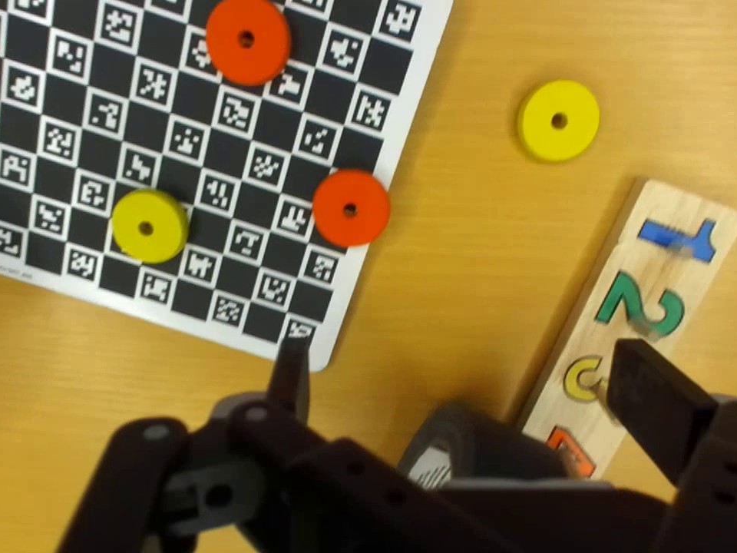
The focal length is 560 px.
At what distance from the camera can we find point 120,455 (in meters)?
0.10

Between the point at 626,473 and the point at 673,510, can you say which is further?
the point at 626,473

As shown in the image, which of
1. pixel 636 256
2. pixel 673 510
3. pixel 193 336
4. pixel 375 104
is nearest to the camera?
pixel 673 510

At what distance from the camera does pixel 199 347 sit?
314 millimetres

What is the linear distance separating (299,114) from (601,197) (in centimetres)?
15.5

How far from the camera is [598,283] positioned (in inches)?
11.28

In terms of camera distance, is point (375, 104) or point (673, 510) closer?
point (673, 510)

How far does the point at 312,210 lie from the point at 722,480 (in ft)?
0.71

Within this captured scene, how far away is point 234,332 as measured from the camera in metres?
0.30

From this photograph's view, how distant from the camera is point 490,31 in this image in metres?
0.27

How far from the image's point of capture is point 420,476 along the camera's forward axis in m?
0.31

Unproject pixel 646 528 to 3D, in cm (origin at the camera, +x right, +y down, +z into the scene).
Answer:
(4.3, 3.9, 8.7)

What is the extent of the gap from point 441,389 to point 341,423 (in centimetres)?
6.1

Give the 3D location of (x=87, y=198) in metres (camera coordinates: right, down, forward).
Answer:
(-0.141, -0.039, 0.280)

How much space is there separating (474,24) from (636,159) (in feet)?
0.34

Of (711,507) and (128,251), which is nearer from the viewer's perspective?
(711,507)

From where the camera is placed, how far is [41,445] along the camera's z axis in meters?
0.34

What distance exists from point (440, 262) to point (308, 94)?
10.8 cm

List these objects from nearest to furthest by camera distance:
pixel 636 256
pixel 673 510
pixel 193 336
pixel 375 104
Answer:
1. pixel 673 510
2. pixel 375 104
3. pixel 636 256
4. pixel 193 336

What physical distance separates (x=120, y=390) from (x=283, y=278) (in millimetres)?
123

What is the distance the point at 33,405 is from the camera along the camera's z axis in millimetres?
327

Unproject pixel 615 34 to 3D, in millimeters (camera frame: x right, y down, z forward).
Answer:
(114, -112, 265)

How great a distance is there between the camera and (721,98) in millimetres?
272
